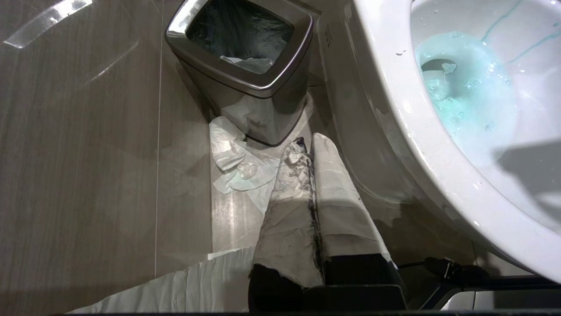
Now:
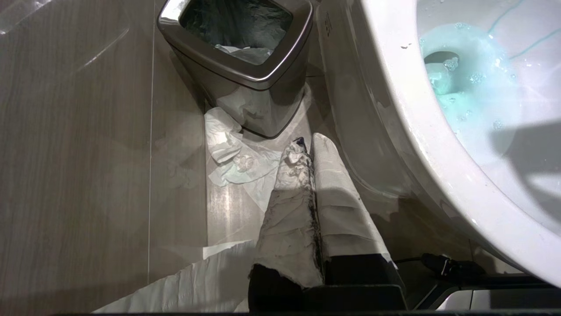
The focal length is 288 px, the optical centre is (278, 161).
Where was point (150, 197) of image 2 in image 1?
[157, 202]
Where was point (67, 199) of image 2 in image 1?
[81, 200]
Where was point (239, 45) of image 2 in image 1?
[242, 56]
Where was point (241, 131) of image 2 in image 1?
[245, 139]
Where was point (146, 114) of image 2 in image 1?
[154, 122]
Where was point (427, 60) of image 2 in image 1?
[424, 68]
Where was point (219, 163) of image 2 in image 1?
[223, 171]
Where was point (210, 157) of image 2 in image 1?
[214, 165]
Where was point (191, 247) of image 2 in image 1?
[196, 254]
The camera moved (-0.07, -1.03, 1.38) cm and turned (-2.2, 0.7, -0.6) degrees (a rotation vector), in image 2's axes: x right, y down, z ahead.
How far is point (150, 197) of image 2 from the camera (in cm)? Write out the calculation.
Match in image 1: (157, 202)
Lens distortion: small
Corrected for the turn = (157, 202) rotated by (2.2, -0.7, 0.6) degrees = (153, 190)
Disparity in y = 190 - 197 = -7 px, too small to triangulate
Estimated depth ≈ 43.6 cm
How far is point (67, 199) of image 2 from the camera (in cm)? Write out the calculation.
Match in image 1: (81, 200)
Lens distortion: small
Corrected for the turn = (81, 200) rotated by (2.2, -0.7, 0.6) degrees = (76, 187)
Disparity in y = 187 - 199 = -12 px
Pixels from centre = 187 - 161 = 26 px
Depth = (focal length · move down - pixels from centre · move ahead) / disparity = (288 · (-1.03) - 26 · 1.38) / (-12) = (-296.64 - 35.88) / (-12) = -332.52 / (-12) = 27.7 cm
